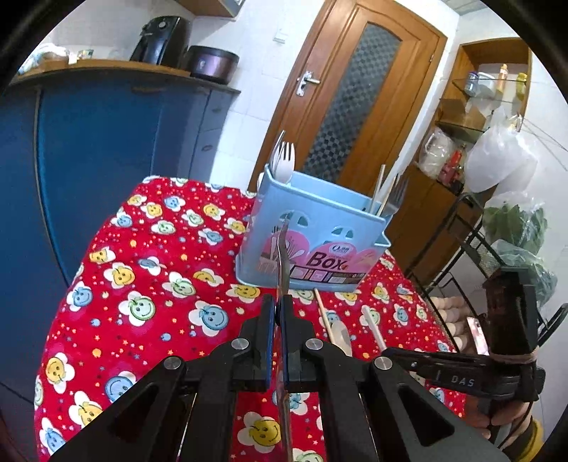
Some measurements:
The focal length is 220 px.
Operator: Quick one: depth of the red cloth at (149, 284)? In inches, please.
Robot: roughly 8.2 inches
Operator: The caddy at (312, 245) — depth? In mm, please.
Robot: roughly 244 millimetres
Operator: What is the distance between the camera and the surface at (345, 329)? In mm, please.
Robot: roughly 253 millimetres
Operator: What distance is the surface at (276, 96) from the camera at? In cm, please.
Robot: roughly 115.6 centimetres
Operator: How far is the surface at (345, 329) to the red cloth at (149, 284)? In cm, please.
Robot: roughly 23.9 centimetres
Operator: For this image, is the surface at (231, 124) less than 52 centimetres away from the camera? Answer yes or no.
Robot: no
